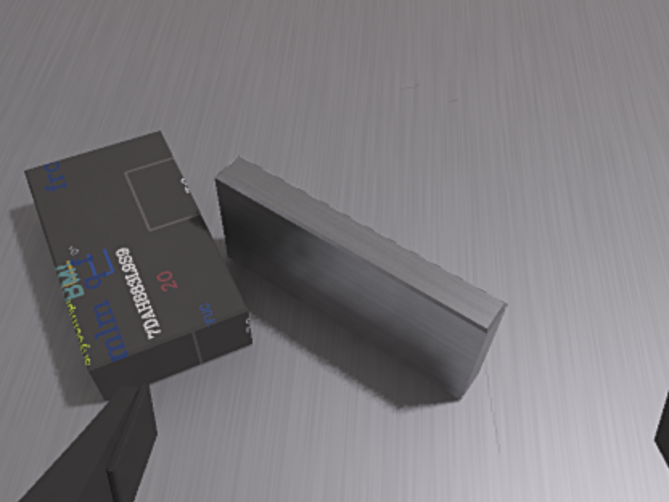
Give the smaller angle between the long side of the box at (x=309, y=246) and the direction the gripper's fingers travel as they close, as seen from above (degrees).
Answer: 34 deg
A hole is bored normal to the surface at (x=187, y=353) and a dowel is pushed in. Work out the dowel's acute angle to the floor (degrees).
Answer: 0 deg
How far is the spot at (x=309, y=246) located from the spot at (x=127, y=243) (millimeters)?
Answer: 55 millimeters
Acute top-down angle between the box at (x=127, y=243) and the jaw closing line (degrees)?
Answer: 63 deg
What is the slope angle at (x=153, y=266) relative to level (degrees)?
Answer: 0 deg
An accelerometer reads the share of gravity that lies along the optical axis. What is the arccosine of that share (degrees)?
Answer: 38 deg
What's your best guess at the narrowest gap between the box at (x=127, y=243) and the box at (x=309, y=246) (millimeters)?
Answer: 5 millimeters
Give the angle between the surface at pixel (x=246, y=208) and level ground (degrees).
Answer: 90 deg
